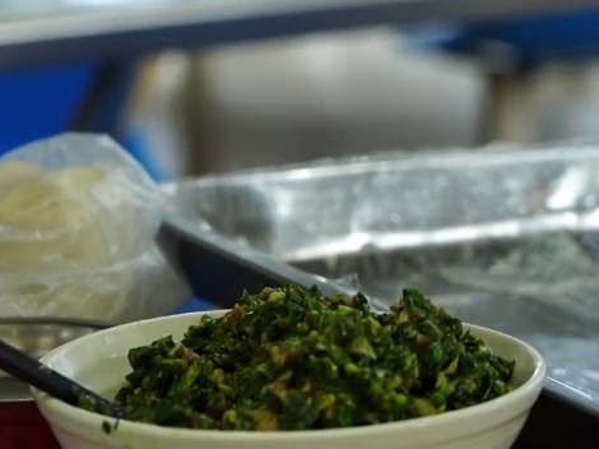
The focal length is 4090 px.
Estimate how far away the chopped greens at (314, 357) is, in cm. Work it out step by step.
Edge pixels: (128, 364), (512, 364)
Actual size ~ 15.1 cm
Size in the image = 512 - 128 = 384 px
Distance from the camera = focal length * actual size / size in the image = 4090 * 15.1 / 384 = 160.8 cm
